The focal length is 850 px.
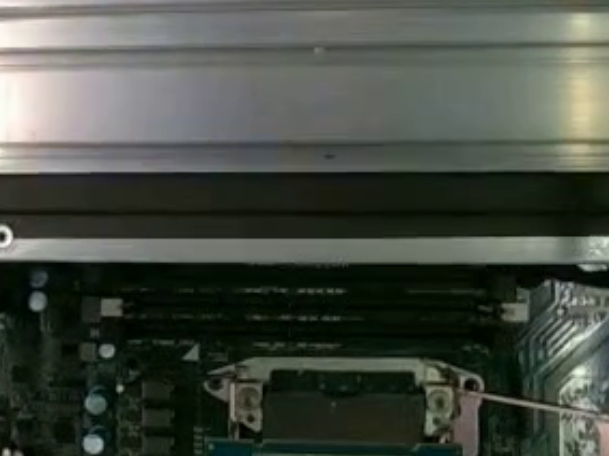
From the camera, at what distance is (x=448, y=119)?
0.341m

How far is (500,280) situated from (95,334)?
0.148m

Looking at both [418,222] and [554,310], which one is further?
[554,310]

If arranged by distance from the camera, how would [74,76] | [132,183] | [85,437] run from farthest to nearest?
[74,76]
[85,437]
[132,183]

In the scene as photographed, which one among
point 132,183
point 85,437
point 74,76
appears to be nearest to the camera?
point 132,183

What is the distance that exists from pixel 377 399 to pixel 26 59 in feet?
0.630

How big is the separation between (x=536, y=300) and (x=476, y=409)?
0.148 ft

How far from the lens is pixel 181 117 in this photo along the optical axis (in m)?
0.339

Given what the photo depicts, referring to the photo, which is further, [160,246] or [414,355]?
[414,355]

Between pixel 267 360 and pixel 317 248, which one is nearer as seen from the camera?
pixel 317 248

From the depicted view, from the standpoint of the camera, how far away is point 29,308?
316 millimetres

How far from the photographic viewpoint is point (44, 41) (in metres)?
0.336

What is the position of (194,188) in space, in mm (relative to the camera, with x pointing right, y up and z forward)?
(-22, 8, 171)

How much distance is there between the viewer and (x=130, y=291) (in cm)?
31.0

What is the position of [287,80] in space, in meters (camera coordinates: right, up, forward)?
(-0.007, 0.059, 0.340)

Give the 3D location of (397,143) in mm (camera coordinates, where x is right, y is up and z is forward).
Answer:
(36, 34, 341)

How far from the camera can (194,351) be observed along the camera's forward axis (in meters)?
0.318

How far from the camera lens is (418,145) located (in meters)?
0.341

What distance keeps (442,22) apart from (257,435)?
17.7 cm

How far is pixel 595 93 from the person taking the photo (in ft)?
1.123

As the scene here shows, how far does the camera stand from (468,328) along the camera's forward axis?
0.319 metres

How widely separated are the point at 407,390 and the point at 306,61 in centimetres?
13.2

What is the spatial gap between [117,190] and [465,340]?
183 mm
